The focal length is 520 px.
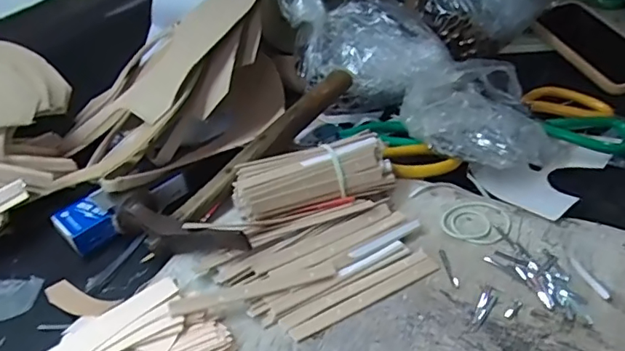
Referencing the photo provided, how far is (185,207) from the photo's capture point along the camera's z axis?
15.52 inches

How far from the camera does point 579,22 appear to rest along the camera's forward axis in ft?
2.058

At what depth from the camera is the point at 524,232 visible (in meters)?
0.372

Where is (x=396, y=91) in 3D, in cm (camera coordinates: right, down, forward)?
(8.0, -8.0, 49.4)

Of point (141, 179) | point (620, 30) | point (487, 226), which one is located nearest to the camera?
point (487, 226)

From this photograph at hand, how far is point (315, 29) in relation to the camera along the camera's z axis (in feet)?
1.716

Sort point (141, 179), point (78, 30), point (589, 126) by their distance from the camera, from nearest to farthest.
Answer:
point (141, 179) < point (589, 126) < point (78, 30)

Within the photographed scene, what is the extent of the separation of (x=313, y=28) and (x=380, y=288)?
29.0cm

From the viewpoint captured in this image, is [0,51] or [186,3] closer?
[0,51]

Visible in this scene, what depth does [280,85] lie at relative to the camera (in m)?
0.547

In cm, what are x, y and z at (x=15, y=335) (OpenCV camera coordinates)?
(-20.8, 11.2, 36.5)

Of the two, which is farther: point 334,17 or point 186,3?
point 186,3

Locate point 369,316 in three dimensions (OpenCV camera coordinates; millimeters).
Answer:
(36, 89, 329)

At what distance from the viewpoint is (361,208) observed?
0.378 meters

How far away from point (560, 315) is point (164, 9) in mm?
542

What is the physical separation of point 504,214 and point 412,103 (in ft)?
0.409

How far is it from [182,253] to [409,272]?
0.160 metres

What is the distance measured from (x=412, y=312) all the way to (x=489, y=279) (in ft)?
0.192

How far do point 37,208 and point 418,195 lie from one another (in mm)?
330

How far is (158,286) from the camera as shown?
337 millimetres

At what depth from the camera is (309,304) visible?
33.5cm

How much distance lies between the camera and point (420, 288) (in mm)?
343
